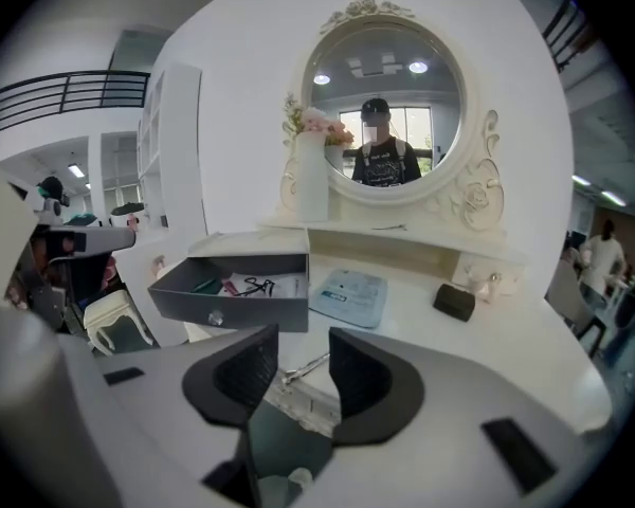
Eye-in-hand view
Depth estimate for point (238, 123), please. (in cm)

54.1 centimeters

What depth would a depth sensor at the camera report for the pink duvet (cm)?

not in this picture

Where in the image can you see a pale blue packet?

(347, 296)

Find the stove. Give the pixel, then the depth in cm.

stove not found

